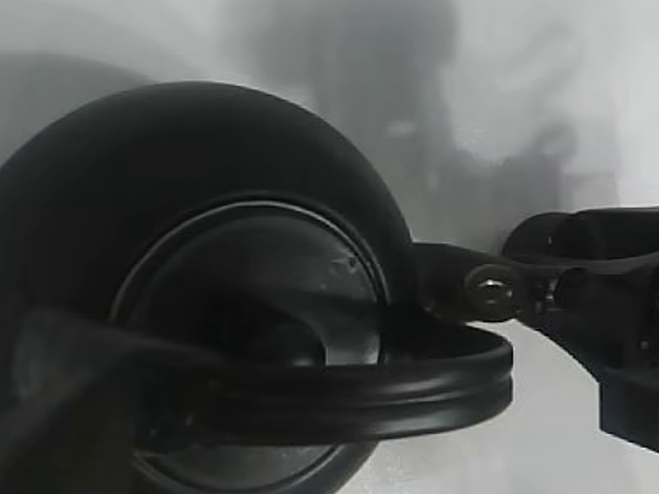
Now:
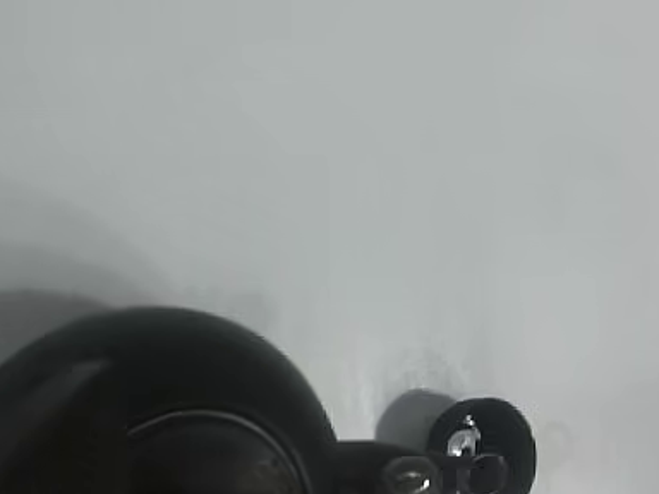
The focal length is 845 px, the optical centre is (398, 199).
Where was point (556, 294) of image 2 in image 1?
[646, 97]
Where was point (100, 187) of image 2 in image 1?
out of view
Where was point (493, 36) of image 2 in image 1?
out of view
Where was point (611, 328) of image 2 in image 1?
out of view
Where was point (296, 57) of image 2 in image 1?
out of view
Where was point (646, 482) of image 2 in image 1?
out of view
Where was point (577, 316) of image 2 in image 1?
out of view
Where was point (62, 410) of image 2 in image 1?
on the gripper
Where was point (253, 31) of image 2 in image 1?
out of view
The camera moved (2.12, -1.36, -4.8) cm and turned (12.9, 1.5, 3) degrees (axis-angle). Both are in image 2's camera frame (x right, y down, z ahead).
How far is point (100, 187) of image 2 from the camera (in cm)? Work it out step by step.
In image 1: out of view, so can't triangulate
Depth ≈ 34.2 cm
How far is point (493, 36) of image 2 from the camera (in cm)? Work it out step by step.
In image 1: out of view, so can't triangulate
Depth ≈ 46.3 cm
